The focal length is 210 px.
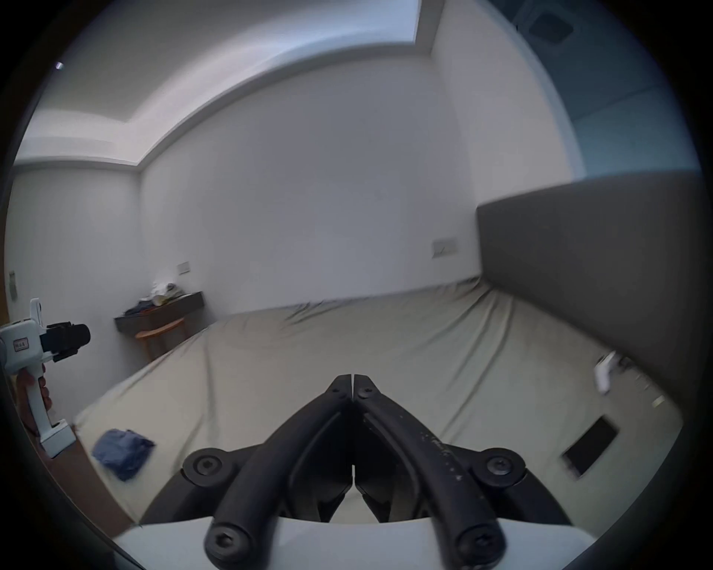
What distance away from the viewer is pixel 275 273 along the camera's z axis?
4.801 feet

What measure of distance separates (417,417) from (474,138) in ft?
4.928

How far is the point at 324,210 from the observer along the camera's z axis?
1.339 m

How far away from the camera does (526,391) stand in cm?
36.8

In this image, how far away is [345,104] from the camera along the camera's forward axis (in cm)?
114.3

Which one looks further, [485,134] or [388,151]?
[388,151]

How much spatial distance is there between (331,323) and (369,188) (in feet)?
2.875

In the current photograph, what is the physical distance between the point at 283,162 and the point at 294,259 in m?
0.715

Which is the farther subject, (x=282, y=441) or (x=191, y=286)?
(x=191, y=286)

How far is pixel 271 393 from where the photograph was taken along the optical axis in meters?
0.565

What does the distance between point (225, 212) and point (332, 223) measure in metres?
0.902

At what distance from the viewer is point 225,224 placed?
1.419m

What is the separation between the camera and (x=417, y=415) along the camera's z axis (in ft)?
1.370

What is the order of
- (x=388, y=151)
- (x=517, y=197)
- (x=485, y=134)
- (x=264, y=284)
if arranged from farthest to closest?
1. (x=264, y=284)
2. (x=388, y=151)
3. (x=485, y=134)
4. (x=517, y=197)

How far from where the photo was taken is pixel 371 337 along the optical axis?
2.811ft

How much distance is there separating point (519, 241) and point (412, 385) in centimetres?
81.9

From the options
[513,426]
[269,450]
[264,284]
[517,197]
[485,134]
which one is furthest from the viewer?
[264,284]

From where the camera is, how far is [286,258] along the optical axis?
4.703 feet

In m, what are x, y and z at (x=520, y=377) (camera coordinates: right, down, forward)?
(0.440, 0.249, 0.420)

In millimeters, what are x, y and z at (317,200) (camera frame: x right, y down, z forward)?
(-262, -571, 1328)

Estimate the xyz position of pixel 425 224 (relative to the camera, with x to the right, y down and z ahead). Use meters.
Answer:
(0.449, -0.400, 1.291)

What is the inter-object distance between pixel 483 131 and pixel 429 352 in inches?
49.14
